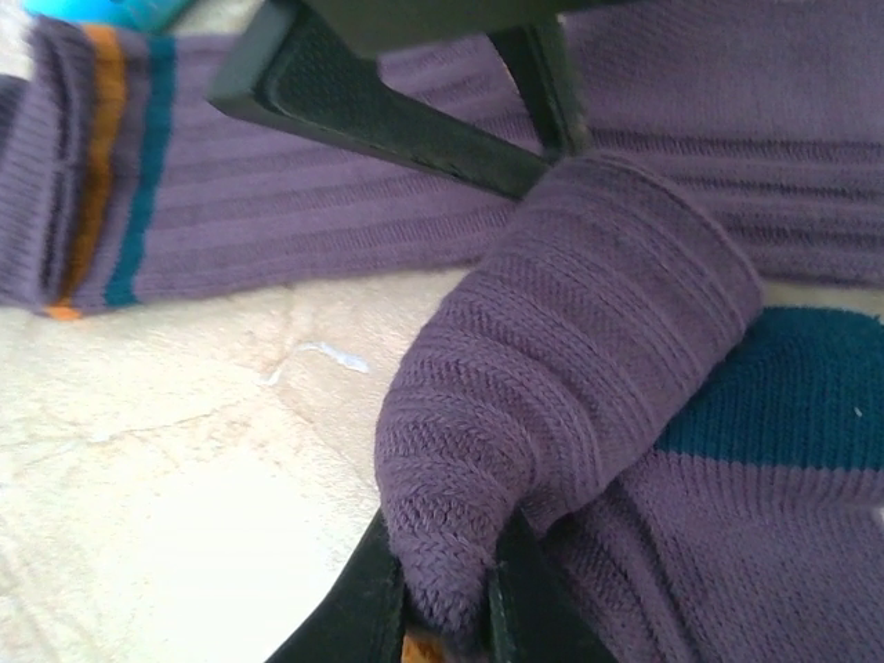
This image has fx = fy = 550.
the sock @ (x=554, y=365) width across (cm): 4
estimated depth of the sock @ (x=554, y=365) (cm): 8
